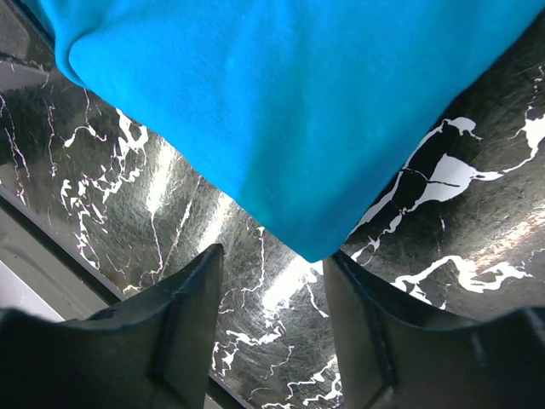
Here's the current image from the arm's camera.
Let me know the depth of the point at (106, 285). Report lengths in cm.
31.0 cm
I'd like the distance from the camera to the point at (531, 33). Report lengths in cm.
9.0 cm
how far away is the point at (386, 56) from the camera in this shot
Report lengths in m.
0.096 m
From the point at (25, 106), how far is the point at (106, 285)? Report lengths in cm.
16.5 cm
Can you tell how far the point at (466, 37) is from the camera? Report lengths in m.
0.090 m
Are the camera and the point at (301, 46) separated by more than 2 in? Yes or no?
yes
